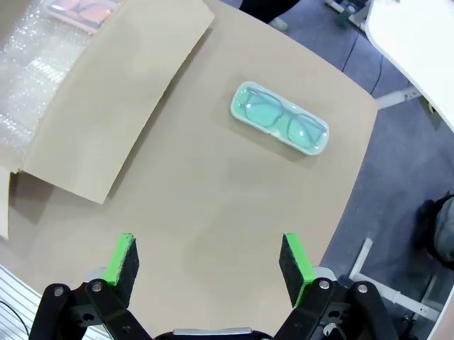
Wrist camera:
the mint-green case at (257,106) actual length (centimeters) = 16.0
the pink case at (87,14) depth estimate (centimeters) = 31.5
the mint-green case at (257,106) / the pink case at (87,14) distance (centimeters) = 32.3
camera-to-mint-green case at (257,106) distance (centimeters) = 37.0
